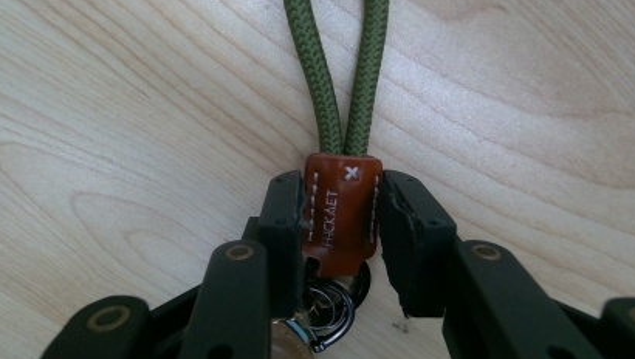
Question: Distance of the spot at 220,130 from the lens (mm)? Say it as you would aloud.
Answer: one hundred eight millimetres

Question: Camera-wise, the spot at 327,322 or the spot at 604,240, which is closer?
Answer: the spot at 327,322

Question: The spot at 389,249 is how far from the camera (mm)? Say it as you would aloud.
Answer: eighty-six millimetres

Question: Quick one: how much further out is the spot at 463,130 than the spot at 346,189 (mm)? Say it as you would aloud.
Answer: twenty-four millimetres

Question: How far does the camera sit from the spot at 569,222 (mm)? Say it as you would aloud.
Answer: one hundred fifteen millimetres

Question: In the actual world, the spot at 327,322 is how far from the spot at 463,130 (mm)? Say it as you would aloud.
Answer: seventy-three millimetres

